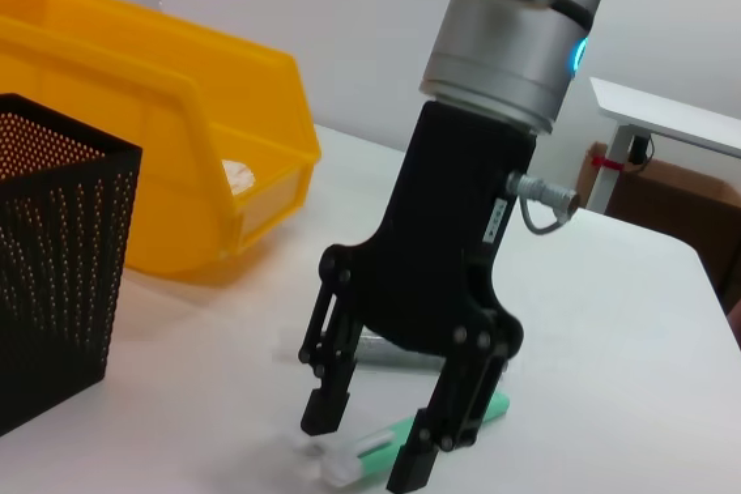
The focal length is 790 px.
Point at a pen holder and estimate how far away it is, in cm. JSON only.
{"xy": [68, 177], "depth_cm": 28.3}
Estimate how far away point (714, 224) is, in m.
2.473
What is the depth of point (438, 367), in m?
0.433
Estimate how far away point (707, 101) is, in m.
2.741
